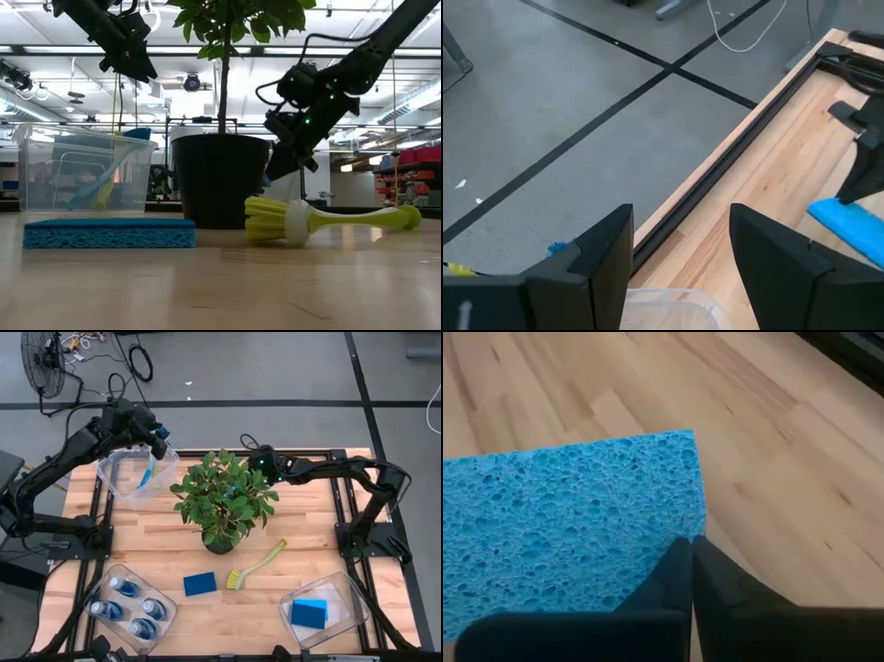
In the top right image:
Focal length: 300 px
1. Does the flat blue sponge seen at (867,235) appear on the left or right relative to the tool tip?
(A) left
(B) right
(B)
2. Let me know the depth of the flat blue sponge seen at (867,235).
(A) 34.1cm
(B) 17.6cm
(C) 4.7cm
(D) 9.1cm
(A)
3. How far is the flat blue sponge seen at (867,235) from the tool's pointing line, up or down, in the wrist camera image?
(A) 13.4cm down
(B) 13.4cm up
(A)
